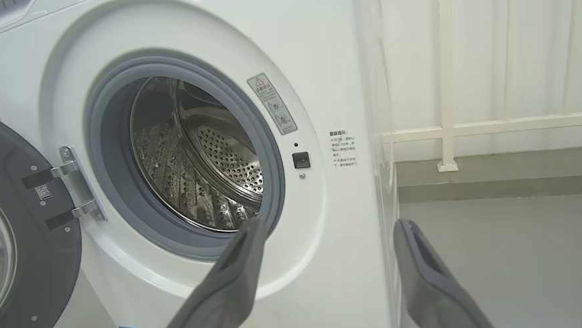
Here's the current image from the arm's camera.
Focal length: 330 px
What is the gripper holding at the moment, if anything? Nothing
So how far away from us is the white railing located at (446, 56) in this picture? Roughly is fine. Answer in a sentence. The camera depth at the white railing located at (446, 56) is 1.01 m.
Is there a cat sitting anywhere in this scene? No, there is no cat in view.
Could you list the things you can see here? There is a white front-loading washing machine with its door open, a white railing, a pale wall, a grey floor and two gripper fingers.
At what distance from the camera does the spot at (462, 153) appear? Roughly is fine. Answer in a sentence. Along the camera's viewing axis, the spot at (462, 153) is 1.21 m out.
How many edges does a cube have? Twelve edges
